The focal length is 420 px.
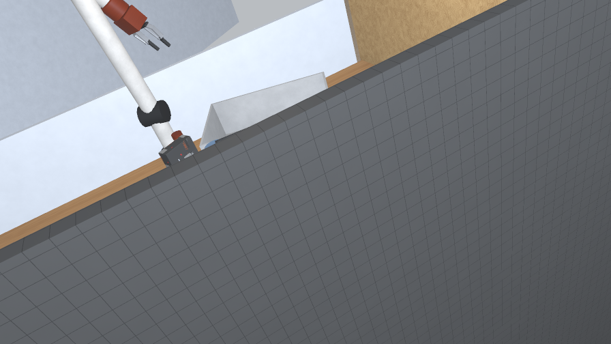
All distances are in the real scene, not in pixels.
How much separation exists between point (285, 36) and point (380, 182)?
3.994 feet

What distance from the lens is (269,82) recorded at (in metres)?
1.59

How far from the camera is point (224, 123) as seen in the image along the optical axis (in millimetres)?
1411

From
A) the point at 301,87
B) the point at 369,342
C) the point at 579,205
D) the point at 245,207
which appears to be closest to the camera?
the point at 245,207

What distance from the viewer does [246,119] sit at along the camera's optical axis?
4.617 feet

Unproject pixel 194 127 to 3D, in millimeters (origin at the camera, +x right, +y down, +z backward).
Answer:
(-403, -162, -1537)

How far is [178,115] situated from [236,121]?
0.776 feet

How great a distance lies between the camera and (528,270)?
0.67 meters

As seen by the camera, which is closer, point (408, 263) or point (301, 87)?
point (408, 263)

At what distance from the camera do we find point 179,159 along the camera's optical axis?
3.648 feet

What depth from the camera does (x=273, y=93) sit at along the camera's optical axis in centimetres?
136.0

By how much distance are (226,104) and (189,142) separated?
287mm

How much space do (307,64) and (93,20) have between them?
0.77 m

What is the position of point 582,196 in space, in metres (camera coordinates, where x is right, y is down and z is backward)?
(0.420, 0.037, -0.642)

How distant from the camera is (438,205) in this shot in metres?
0.50

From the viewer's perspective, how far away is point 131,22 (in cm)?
137.0

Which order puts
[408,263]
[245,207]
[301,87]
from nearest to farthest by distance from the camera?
[245,207] < [408,263] < [301,87]

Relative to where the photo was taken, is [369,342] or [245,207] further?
[369,342]

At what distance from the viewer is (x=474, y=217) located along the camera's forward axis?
543 mm

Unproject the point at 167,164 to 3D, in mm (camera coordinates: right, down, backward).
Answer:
(-362, -21, -1110)

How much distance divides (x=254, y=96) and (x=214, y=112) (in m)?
0.14

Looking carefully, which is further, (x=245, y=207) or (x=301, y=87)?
(x=301, y=87)

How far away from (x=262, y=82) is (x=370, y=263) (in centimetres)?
119.5
